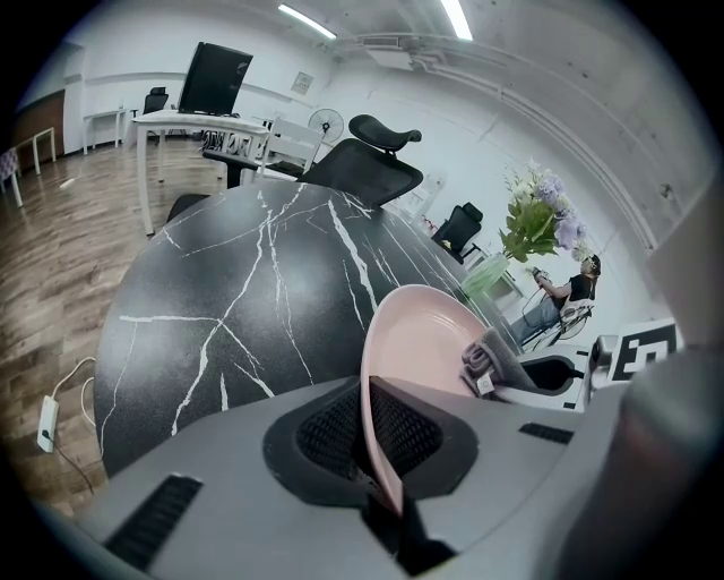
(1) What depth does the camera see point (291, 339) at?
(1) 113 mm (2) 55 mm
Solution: (1) 113 mm
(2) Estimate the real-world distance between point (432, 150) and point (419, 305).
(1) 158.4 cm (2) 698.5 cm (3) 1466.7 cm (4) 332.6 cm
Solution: (4) 332.6 cm
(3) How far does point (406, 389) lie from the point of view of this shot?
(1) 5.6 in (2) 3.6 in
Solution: (2) 3.6 in
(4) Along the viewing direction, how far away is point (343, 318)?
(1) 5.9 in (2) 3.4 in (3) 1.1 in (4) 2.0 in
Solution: (1) 5.9 in
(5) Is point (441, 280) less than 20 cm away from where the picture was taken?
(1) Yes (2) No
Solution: (2) No
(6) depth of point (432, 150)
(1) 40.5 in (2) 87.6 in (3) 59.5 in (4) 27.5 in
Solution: (2) 87.6 in
